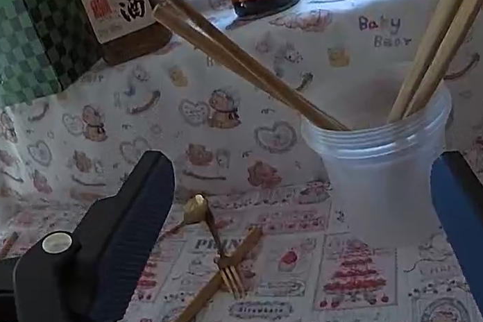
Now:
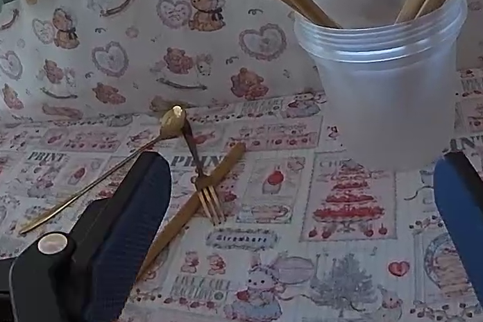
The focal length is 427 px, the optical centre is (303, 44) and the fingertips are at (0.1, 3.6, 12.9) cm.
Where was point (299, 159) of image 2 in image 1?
[311, 240]
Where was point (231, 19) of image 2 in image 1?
[246, 118]
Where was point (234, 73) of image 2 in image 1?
[250, 165]
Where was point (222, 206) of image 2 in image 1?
[243, 282]
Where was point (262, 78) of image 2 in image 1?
[276, 169]
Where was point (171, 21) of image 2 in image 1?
[191, 119]
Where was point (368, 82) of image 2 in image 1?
[365, 174]
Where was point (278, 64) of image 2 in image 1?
[290, 156]
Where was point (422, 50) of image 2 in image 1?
[410, 145]
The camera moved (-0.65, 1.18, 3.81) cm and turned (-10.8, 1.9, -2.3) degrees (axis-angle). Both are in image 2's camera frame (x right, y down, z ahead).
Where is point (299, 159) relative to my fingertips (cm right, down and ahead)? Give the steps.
In image 1: (311, 240)
Lens distortion: too large to triangulate
Depth by eye ~ 28.2 cm
Right of the camera ~ -0.3 cm
Down from the camera ~ 7.8 cm
Offset = (right, down, depth) - fingertips = (-0.3, 7.8, 28.2) - (0.1, 3.6, 12.9) = (-0.4, 4.2, 15.3) cm
If I closed now, would that point be between the fingertips? no
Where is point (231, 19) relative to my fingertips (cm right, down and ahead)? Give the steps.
In image 1: (246, 118)
Lens distortion: too large to triangulate
Depth by eye ~ 32.0 cm
Right of the camera = (x - centre x) * depth / focal length = (231 - 303) * 32.0 / 427 = -5.4 cm
Down from the camera = (y - centre y) * depth / focal length = (19 - 44) * 32.0 / 427 = -1.9 cm
Offset = (right, down, depth) - fingertips = (-5.4, -1.9, 32.0) - (0.1, 3.6, 12.9) = (-5.5, -5.5, 19.1) cm
If I closed now, would that point be between the fingertips? no
